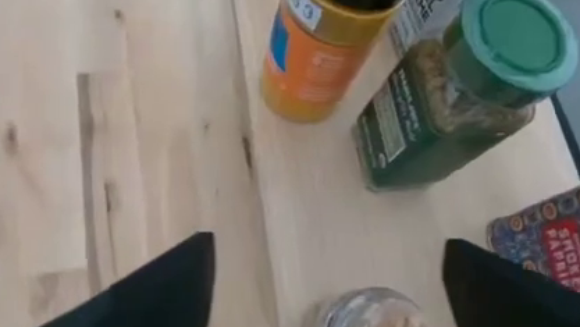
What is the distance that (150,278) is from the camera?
0.078 m

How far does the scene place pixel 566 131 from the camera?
1.499 meters

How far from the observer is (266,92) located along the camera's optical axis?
237 millimetres

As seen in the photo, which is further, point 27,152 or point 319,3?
point 27,152

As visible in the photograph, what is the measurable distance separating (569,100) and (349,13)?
1.679 m

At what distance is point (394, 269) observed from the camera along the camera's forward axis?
0.225m

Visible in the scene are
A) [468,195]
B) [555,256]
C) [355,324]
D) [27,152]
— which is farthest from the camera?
[27,152]

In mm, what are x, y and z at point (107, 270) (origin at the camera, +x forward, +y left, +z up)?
(333, 136, -80)

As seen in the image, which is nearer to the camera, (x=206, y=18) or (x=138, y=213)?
(x=138, y=213)

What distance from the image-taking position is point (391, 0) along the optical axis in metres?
0.163

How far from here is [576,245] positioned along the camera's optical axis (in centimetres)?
18.9

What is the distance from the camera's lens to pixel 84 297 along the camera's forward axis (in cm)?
32.3

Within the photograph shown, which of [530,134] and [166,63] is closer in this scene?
[530,134]

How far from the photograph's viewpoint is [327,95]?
219 mm

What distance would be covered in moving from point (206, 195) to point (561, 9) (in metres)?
1.831

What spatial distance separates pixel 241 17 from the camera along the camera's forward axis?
0.863ft

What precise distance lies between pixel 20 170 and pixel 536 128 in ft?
1.208

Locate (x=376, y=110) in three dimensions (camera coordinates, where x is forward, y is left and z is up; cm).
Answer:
(21.7, -4.1, 2.5)

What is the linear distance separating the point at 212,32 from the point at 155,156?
0.445ft

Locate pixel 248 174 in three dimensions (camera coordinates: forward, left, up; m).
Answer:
(0.384, 0.036, -0.010)

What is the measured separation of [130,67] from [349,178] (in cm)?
25.2

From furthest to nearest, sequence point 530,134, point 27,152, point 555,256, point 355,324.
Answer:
1. point 27,152
2. point 530,134
3. point 555,256
4. point 355,324

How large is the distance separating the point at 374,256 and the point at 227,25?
29.4 cm
